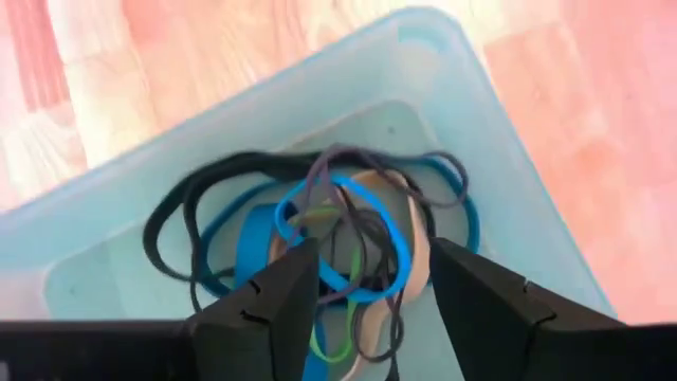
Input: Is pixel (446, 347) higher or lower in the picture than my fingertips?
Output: lower
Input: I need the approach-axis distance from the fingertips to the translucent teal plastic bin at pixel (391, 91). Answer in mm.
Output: 103 mm
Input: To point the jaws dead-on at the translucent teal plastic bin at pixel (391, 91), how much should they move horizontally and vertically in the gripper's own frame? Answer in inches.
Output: right by 0.7 in / up by 1.6 in
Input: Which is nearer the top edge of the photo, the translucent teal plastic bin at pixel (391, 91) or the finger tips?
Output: the translucent teal plastic bin at pixel (391, 91)
